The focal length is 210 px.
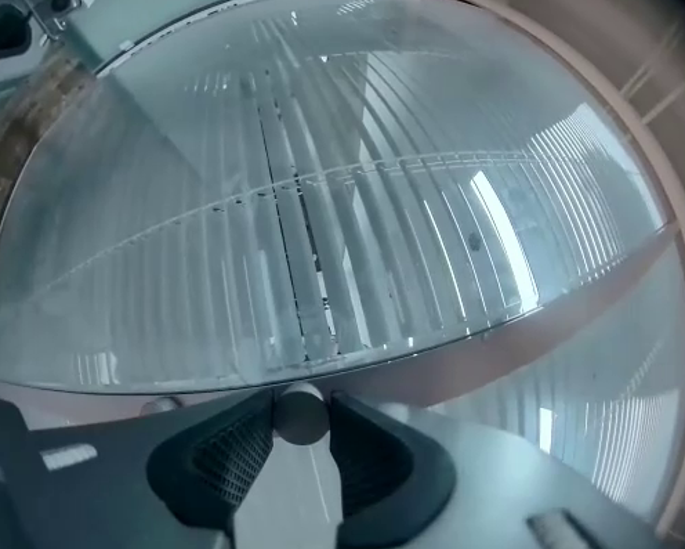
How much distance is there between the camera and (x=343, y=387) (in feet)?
0.365

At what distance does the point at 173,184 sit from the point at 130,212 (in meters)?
0.069

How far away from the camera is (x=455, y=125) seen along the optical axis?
22.0 centimetres

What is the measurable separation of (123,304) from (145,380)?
0.273ft

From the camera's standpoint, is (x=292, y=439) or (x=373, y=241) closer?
(x=292, y=439)

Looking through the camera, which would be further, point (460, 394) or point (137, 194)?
point (137, 194)

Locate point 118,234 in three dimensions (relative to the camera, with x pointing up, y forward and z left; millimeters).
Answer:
(55, 161, 261)

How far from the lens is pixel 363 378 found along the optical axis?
109 millimetres

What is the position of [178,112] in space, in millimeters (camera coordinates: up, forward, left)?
(275, 230, 251)

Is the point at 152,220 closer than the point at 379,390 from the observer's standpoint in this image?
No

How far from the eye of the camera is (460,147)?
20.7 cm

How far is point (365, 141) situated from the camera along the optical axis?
20.2 cm

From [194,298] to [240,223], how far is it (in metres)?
0.076

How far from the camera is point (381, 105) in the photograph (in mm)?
227

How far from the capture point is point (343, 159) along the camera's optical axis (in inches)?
7.55

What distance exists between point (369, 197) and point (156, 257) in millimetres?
208

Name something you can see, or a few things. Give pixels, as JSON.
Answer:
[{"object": "blinds", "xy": [321, 219]}, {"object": "small round knob", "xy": [303, 411]}]

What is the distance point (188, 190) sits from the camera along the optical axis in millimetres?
178
